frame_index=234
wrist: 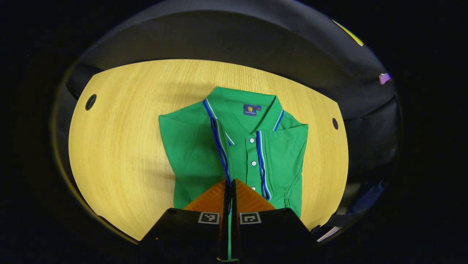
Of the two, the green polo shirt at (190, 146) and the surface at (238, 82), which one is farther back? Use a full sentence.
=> In this photo, of the green polo shirt at (190, 146) and the surface at (238, 82), the more distant one is the surface at (238, 82).
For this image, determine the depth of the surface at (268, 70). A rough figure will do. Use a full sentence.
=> The distance between the lens and the surface at (268, 70) is 276 mm.
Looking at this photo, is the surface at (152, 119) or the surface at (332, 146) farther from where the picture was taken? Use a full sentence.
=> Of the pair the surface at (152, 119) and the surface at (332, 146), the one farther out is the surface at (332, 146).
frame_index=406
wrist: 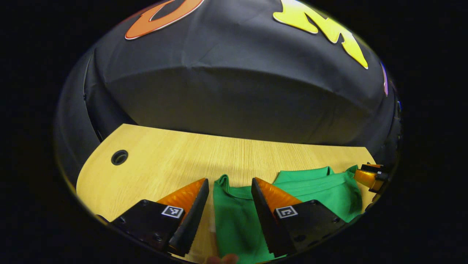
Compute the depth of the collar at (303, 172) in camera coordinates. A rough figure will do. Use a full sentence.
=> The distance between the camera and the collar at (303, 172) comes out to 189 mm.
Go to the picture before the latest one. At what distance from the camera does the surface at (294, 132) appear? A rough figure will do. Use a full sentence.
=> The surface at (294, 132) lies at roughly 229 mm from the camera.
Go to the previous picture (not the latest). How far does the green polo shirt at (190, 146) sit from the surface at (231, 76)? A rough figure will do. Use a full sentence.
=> The 3D distance between the surface at (231, 76) and the green polo shirt at (190, 146) comes to 195 mm.
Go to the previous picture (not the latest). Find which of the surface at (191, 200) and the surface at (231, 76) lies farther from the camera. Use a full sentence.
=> Between the surface at (231, 76) and the surface at (191, 200), the one that lies farther from the camera is the surface at (231, 76).
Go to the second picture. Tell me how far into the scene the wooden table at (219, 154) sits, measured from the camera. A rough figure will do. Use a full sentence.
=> Looking through the camera, the wooden table at (219, 154) is about 230 mm away.
